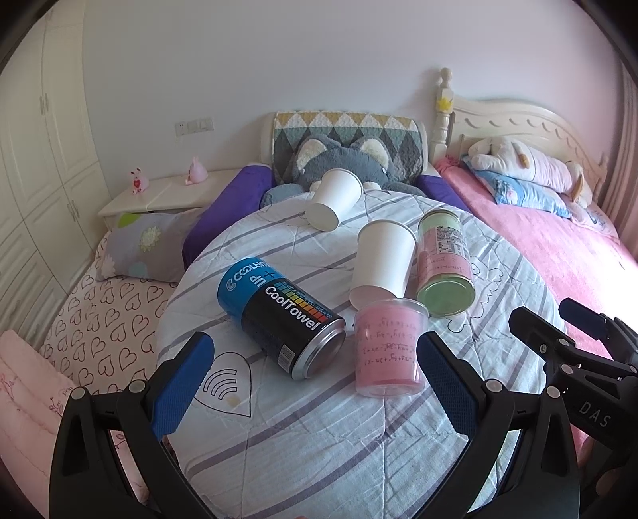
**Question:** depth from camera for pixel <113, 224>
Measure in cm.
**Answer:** approx. 110.4 centimeters

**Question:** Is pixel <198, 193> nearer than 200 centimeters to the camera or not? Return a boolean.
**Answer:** true

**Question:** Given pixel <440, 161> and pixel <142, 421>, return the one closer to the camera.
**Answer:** pixel <142, 421>

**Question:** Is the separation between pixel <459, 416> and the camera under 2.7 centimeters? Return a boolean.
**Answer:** false

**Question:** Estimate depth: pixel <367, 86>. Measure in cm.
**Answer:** approx. 92.6 centimeters

